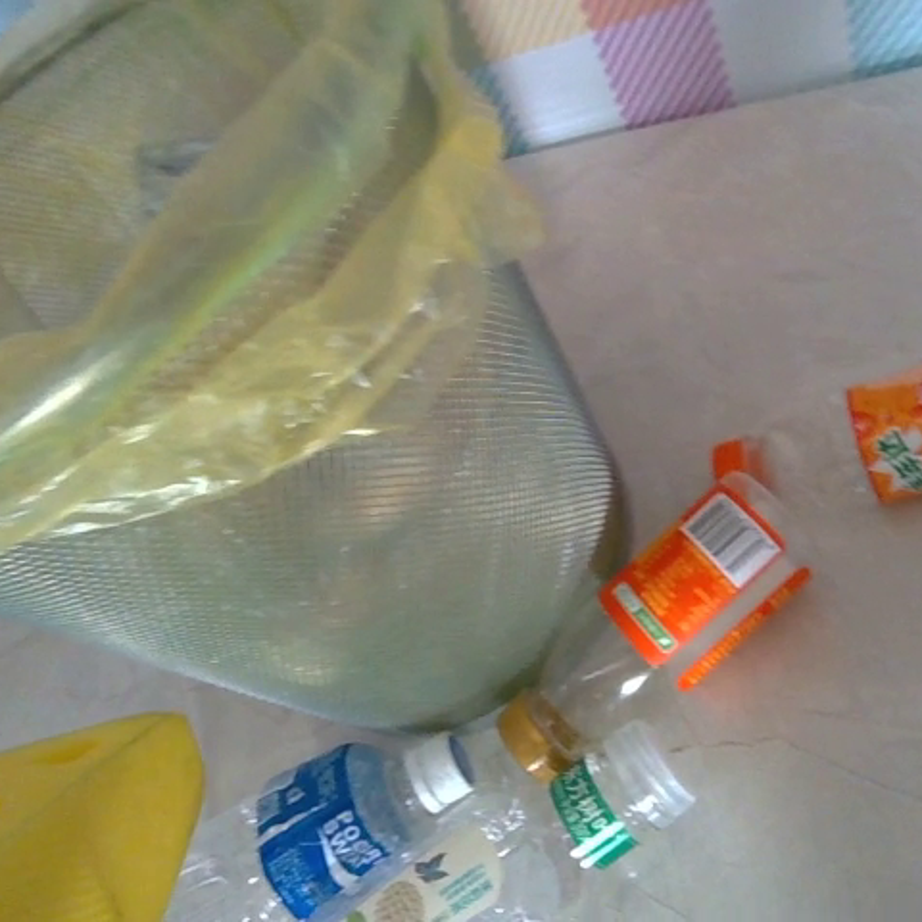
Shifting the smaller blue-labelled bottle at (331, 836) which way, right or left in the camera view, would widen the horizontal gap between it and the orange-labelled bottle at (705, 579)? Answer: Left.
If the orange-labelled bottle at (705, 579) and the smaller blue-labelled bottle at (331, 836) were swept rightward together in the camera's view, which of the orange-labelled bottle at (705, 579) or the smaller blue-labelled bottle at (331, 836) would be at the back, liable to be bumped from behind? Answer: The smaller blue-labelled bottle.
